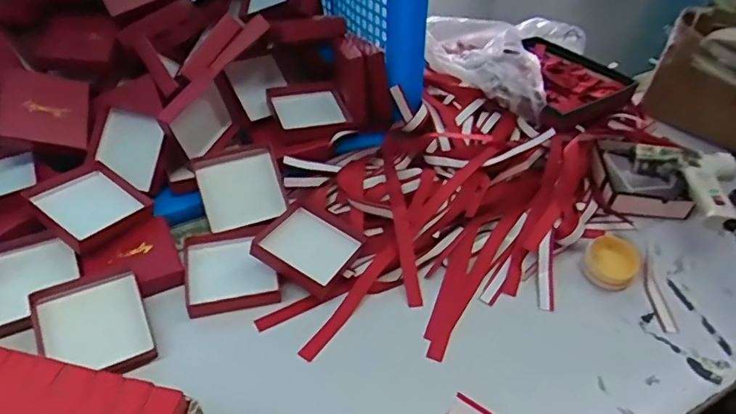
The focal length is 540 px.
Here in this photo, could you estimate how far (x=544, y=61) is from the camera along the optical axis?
841mm

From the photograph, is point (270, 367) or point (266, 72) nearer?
point (270, 367)

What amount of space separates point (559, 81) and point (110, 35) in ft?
2.060

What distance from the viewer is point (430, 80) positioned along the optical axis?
0.743 metres

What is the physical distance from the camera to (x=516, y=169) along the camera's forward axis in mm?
649

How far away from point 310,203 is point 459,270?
0.184 metres

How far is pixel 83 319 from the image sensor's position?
49.9 centimetres

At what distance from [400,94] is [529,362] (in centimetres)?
35.8

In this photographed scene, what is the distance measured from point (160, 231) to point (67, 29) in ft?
1.121

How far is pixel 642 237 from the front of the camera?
63.9 centimetres

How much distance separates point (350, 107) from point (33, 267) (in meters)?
0.408

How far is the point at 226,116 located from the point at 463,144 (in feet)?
0.995

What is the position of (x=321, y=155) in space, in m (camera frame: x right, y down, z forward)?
(-0.058, -0.065, 0.680)

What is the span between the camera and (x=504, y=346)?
2.177 ft

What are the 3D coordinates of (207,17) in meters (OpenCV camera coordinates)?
(-0.227, -0.267, 0.769)

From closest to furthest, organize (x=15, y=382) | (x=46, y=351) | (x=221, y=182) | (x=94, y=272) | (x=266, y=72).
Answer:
(x=15, y=382) < (x=46, y=351) < (x=94, y=272) < (x=221, y=182) < (x=266, y=72)

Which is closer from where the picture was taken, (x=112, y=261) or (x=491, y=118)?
(x=112, y=261)

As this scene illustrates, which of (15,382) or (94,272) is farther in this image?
(94,272)

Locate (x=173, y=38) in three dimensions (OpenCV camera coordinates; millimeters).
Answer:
(-244, -211, 683)

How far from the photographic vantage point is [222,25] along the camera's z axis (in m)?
0.655

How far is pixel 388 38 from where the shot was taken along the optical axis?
2.224 feet

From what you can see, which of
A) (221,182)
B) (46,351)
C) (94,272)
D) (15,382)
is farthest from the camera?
(221,182)

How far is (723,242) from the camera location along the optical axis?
64.5 cm
